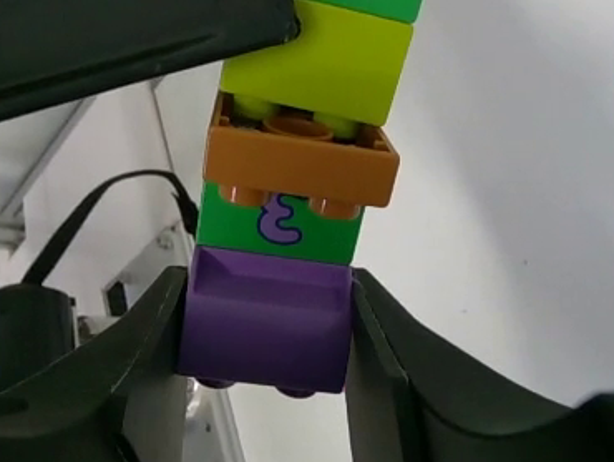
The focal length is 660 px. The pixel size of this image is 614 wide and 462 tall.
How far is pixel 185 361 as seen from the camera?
11.9 cm

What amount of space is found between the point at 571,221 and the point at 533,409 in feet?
0.82

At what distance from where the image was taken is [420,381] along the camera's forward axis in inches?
3.38

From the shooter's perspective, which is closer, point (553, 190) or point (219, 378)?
point (219, 378)

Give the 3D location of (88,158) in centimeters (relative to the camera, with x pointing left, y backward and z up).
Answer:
(22.2, -65.2, 7.4)

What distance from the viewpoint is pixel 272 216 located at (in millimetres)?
121

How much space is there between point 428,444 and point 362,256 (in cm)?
32.1

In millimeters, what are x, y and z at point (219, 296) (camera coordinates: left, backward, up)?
(16, -120, -12)

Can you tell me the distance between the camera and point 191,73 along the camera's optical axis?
54.8 centimetres

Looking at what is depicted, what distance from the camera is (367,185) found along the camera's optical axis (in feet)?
0.36

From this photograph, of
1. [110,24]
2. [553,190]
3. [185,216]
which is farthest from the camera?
[185,216]

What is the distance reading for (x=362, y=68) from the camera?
112 mm

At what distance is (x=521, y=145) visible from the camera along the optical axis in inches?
12.71

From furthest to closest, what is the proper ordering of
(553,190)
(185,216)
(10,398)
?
(185,216) → (553,190) → (10,398)

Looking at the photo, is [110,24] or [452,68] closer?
[110,24]

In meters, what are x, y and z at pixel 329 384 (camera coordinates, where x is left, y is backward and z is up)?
(-0.004, -0.126, -0.029)

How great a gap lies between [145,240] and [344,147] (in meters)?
0.46

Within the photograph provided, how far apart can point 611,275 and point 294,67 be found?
225 millimetres

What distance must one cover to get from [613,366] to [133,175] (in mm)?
381

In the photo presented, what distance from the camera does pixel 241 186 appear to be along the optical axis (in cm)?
11.2

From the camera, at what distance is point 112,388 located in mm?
82

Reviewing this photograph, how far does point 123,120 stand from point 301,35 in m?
0.54

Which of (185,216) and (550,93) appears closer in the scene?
(550,93)
